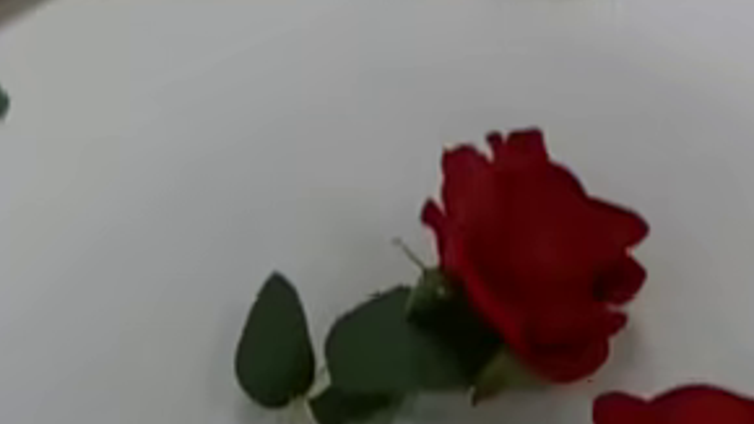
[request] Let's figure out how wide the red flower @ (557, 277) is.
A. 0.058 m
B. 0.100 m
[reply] A
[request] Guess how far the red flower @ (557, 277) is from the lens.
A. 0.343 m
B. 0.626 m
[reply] A
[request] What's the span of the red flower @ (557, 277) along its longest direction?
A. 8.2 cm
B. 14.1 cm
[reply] A
